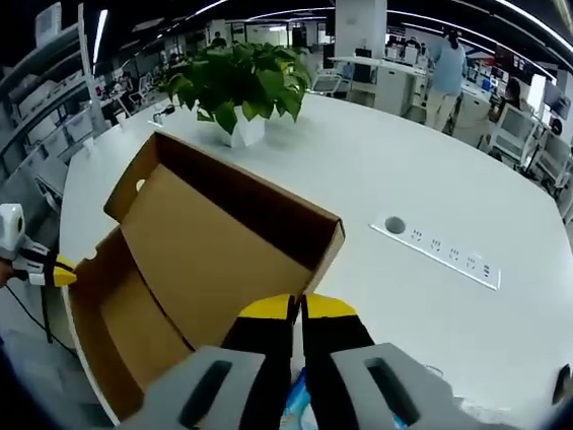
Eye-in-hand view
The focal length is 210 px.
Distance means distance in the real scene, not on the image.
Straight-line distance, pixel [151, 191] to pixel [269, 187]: 0.208m.
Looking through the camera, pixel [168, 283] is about 0.186m away.
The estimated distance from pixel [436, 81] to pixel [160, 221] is 2.644m.
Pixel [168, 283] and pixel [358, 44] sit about 5.618m from each other.
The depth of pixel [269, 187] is 0.152m.
